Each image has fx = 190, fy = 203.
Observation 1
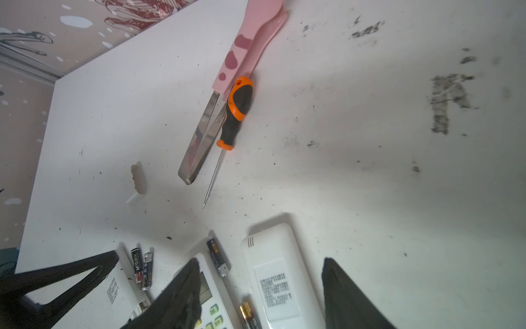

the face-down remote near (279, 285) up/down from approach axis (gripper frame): down: 8 cm
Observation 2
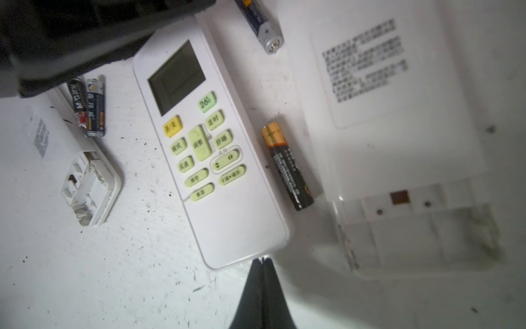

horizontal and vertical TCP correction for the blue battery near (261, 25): right: 0 cm, up: 10 cm
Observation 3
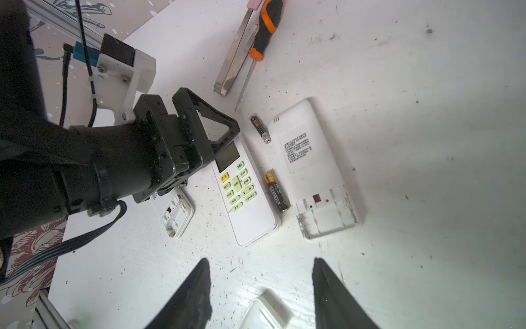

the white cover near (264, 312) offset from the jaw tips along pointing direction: 4 cm
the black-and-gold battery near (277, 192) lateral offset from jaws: right: 2 cm
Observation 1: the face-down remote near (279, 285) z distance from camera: 16 cm
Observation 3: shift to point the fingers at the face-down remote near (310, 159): right: 5 cm, up: 1 cm
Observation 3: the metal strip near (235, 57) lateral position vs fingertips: left: 4 cm
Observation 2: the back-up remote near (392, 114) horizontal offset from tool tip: right: 5 cm
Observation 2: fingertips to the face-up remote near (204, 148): 6 cm
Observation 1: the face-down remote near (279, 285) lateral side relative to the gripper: right
